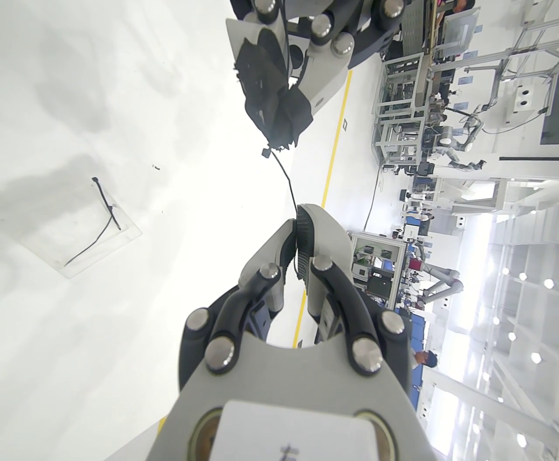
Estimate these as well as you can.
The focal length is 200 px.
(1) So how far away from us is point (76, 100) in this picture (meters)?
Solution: Approximately 0.250 meters.
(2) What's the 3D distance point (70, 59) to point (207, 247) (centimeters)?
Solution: Close to 34.3 centimeters.
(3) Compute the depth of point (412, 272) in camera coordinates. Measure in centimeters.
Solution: About 319.1 centimeters.
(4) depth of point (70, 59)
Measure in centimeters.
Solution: I'd say 23.9 centimeters.
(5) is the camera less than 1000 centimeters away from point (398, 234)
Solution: Yep.
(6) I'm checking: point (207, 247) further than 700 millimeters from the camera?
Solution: Nope.
